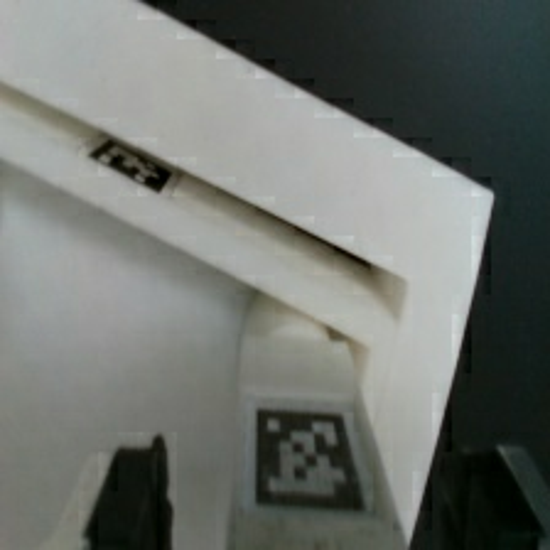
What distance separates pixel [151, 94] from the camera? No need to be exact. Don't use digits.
ten centimetres
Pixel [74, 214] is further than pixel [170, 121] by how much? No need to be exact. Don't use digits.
three centimetres
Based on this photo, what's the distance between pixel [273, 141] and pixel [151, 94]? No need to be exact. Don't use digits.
three centimetres
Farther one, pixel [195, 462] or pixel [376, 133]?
pixel [195, 462]
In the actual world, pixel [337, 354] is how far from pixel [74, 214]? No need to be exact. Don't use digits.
nine centimetres
